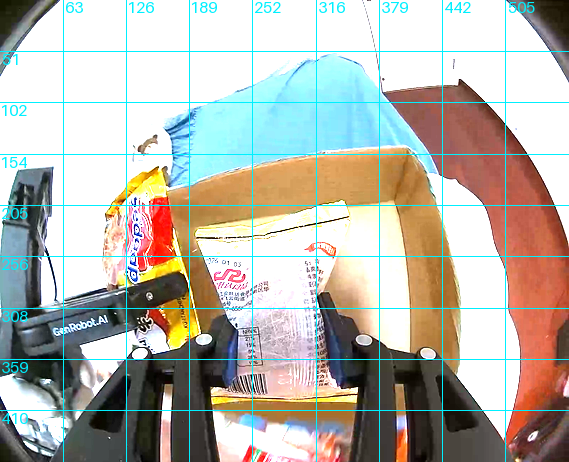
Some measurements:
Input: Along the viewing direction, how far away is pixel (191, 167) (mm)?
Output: About 1111 millimetres.
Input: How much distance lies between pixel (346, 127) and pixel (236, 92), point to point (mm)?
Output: About 925 millimetres.
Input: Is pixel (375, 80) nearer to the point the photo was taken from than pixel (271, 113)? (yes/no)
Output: No.
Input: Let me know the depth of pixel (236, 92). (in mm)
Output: About 1237 millimetres.
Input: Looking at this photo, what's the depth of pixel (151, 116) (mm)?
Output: About 1304 millimetres.
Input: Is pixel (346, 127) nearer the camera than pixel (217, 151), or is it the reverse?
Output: Pixel (346, 127).
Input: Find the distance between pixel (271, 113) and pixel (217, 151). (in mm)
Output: About 350 millimetres.
